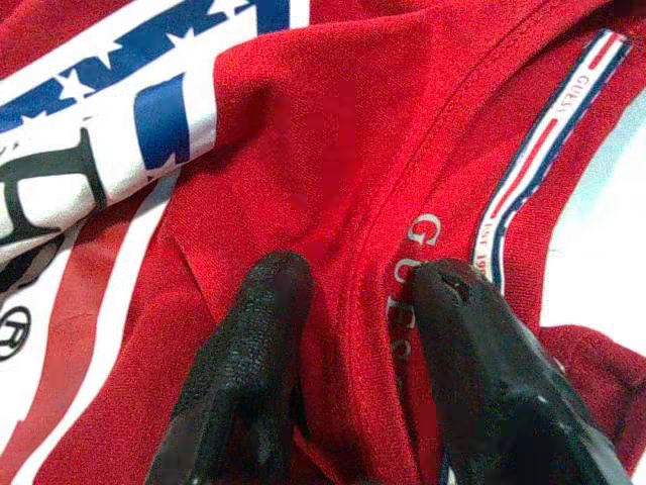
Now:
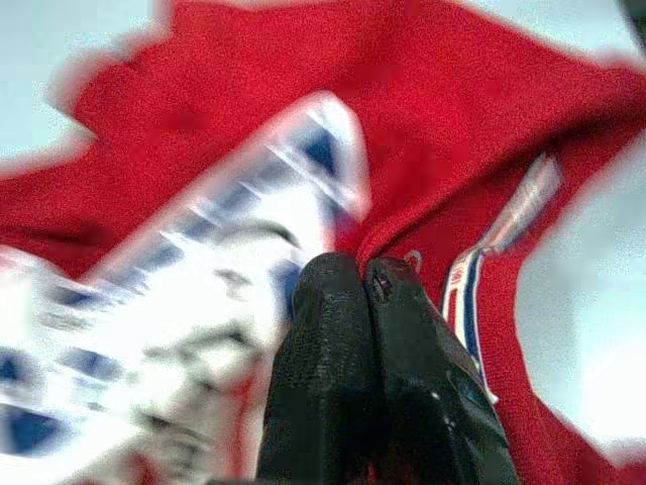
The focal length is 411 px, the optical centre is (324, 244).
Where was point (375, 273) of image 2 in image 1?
on the gripper
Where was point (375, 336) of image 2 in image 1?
on the gripper
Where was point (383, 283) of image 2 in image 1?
on the gripper
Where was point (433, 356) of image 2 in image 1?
on the gripper
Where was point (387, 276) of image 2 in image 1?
on the gripper
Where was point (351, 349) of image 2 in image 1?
on the gripper
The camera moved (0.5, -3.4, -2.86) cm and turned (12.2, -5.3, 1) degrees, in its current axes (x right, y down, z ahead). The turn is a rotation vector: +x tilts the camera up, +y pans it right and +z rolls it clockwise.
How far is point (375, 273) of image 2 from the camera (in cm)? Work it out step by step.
Same point in image 1: it moves with the camera, so can't triangulate
Depth ≈ 8.3 cm
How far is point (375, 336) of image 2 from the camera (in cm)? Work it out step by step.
Same point in image 1: it moves with the camera, so can't triangulate
Depth ≈ 6.8 cm
